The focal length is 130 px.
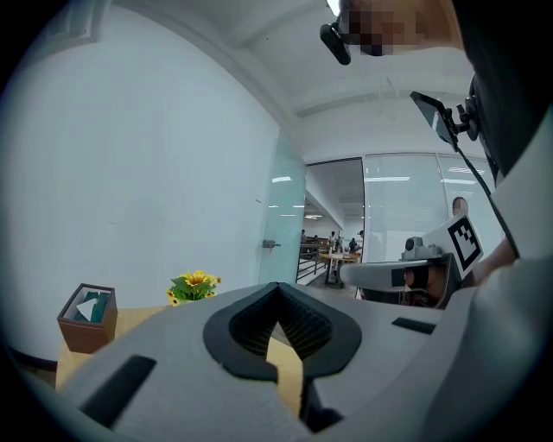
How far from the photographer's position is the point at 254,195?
1.233 m

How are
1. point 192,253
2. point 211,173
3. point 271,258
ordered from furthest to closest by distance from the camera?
point 271,258 > point 211,173 > point 192,253

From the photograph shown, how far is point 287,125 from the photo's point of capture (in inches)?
85.31

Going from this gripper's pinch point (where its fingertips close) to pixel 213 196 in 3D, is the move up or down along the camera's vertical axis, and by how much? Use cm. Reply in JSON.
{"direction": "up", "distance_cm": 21.6}

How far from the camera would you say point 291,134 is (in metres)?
2.294

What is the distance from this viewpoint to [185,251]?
0.724m

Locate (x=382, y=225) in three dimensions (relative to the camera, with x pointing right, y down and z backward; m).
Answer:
(1.316, 0.087, -1.354)

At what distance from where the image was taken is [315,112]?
210.3cm

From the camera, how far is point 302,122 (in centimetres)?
225.7

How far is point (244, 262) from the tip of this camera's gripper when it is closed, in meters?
1.133

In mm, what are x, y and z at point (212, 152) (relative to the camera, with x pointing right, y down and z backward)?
(-464, -492, -852)

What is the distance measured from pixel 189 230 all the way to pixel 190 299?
49.5cm

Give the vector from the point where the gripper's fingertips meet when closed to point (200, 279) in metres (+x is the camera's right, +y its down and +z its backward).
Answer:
(-0.288, 0.174, -0.315)

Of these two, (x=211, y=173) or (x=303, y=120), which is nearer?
(x=211, y=173)

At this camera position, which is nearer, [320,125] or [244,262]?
[244,262]

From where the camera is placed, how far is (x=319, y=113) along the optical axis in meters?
2.075

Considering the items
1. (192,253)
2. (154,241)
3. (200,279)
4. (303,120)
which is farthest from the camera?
(303,120)

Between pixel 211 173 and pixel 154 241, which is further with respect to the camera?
pixel 211 173

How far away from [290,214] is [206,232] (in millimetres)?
1082

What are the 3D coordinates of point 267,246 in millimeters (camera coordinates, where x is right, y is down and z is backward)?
(-78, 259, -1199)

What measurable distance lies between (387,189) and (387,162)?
39.4 centimetres

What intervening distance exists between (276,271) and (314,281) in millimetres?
2053

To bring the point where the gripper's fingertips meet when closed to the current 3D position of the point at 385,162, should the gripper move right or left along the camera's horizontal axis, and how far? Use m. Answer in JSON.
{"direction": "right", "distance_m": 1.492}

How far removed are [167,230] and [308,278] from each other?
3189 mm

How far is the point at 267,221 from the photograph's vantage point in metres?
1.309

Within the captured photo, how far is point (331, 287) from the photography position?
2769 mm

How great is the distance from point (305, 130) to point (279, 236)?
209.9 cm
